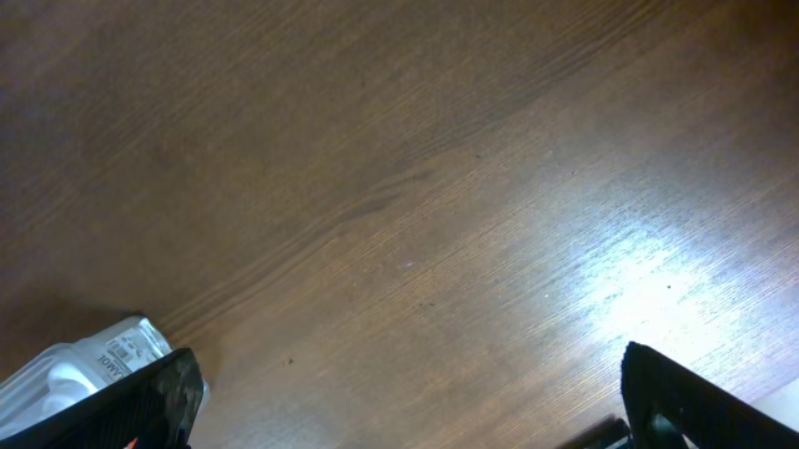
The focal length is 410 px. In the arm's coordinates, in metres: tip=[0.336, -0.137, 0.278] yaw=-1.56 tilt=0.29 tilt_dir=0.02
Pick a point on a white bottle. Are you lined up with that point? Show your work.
White bottle: at (73, 369)
Going straight down, the gripper lands at: (398, 216)
Gap right in the image ≈ -0.244 m
Gap up in the image ≈ -0.104 m
Image right, in the arm's axes = (cos(yaw), sin(yaw)) = (cos(-1.56), sin(-1.56)) = (0.011, -1.000)
Image up, in the arm's axes = (-sin(yaw), cos(yaw)) = (1.000, 0.011)
Move = gap right × image right + gap up × image up = -0.244 × (0.011, -1.000) + (-0.104) × (1.000, 0.011) = (-0.107, 0.243) m
Target = tip + move = (0.336, -0.137) + (-0.107, 0.243) = (0.229, 0.106) m
Distance to move = √((-0.107)² + 0.243²) = 0.266 m
Lined up (within 0.02 m)? 0.266 ≥ 0.02, so no
